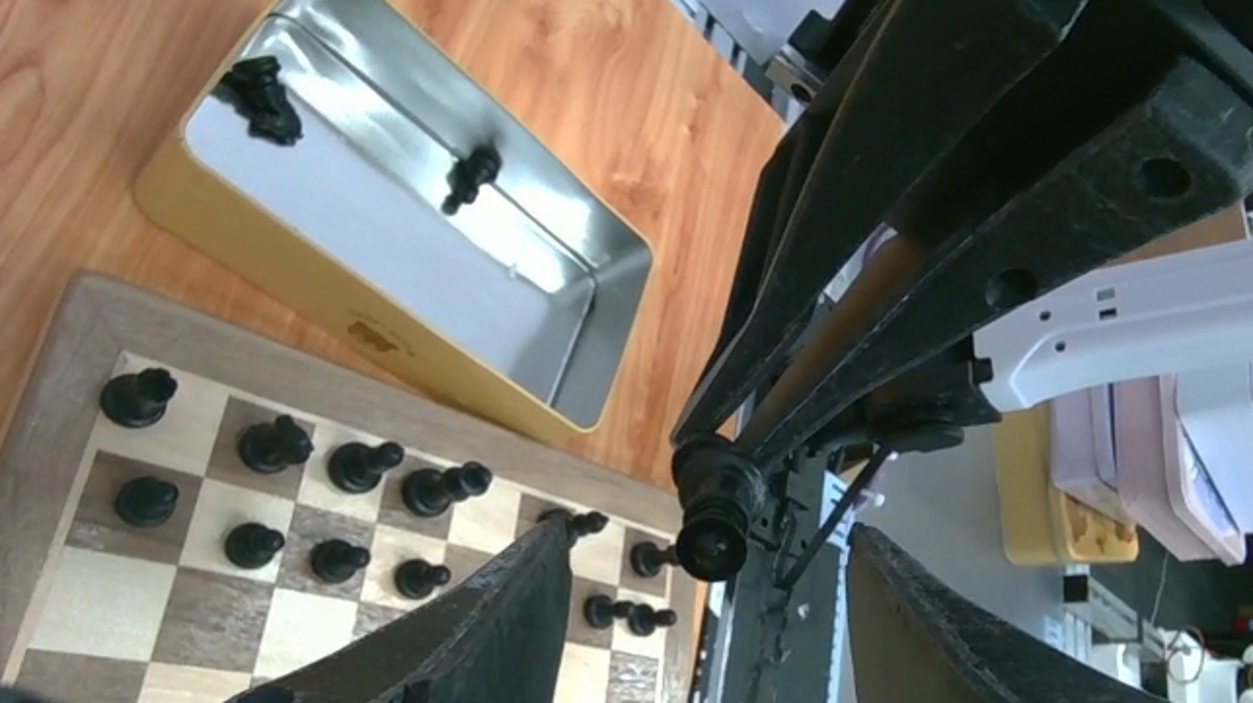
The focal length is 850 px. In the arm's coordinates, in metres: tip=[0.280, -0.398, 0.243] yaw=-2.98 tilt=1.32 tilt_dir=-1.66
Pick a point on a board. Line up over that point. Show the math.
Board: at (151, 629)
Spot straight below the gripper: (706, 537)
Error right in the image ≈ -0.040 m
Error up in the image ≈ -0.008 m
Image right, in the arm's axes = (cos(yaw), sin(yaw)) = (cos(-2.98), sin(-2.98)) = (-0.987, -0.161)
Image up, in the arm's axes = (-sin(yaw), cos(yaw)) = (0.161, -0.987)
Move = error right × image right + error up × image up = -0.040 × (-0.987, -0.161) + (-0.008) × (0.161, -0.987) = (0.038, 0.014) m
Target = tip + move = (0.280, -0.398) + (0.038, 0.014) = (0.318, -0.384) m
Distance to move = √(0.038² + 0.014²) = 0.040 m
Lined up before moving (within 0.02 m)? 0.040 ≥ 0.02, so no
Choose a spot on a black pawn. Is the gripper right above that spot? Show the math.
Black pawn: at (133, 396)
Spot straight below the gripper: (706, 537)
Error right in the image ≈ -0.060 m
Error up in the image ≈ 0.059 m
Image right, in the arm's axes = (cos(yaw), sin(yaw)) = (cos(-2.98), sin(-2.98)) = (-0.987, -0.161)
Image up, in the arm's axes = (-sin(yaw), cos(yaw)) = (0.161, -0.987)
Move = error right × image right + error up × image up = -0.060 × (-0.987, -0.161) + 0.059 × (0.161, -0.987) = (0.069, -0.049) m
Target = tip + move = (0.280, -0.398) + (0.069, -0.049) = (0.349, -0.447) m
Distance to move = √(0.069² + (-0.049)²) = 0.085 m
Lined up (within 0.02 m)? 0.085 ≥ 0.02, so no
